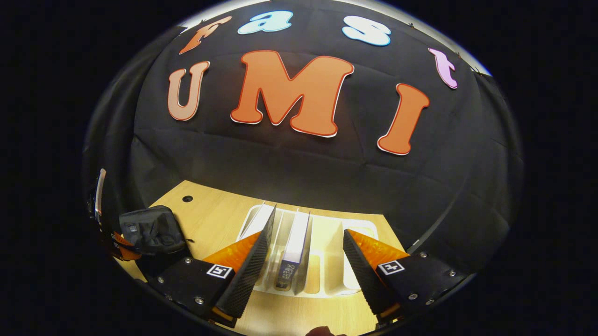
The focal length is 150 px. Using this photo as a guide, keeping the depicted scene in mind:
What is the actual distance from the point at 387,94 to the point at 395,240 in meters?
0.665

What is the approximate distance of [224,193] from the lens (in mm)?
692

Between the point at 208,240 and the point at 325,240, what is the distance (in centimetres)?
40.5

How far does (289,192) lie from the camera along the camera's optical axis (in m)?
0.646

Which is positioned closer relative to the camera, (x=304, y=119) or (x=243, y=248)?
(x=243, y=248)

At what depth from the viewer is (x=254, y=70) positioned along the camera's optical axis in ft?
1.245

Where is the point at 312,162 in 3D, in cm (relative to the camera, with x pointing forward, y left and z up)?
(55.6, -4.6, 4.1)

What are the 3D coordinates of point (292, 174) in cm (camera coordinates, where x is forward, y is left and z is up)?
(59.3, 3.1, -0.9)

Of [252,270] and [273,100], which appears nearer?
[252,270]

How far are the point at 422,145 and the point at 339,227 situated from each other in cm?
51.1

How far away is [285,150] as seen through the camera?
53.7 centimetres

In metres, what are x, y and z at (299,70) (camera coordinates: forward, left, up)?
(0.378, 0.004, 0.375)

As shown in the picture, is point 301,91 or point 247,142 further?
point 247,142

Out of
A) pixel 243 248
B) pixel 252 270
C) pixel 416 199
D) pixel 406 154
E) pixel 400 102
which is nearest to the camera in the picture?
pixel 252 270

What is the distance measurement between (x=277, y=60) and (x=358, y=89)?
0.964ft

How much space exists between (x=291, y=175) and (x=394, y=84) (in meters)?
0.572

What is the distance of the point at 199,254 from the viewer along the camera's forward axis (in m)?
0.328

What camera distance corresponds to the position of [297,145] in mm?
523

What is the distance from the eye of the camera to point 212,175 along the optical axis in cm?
63.5

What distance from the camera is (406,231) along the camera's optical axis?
731 millimetres

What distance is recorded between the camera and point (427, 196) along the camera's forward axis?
591 millimetres

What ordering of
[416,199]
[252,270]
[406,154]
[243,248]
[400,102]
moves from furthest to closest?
[416,199] → [406,154] → [400,102] → [243,248] → [252,270]

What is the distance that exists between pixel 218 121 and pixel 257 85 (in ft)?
0.719
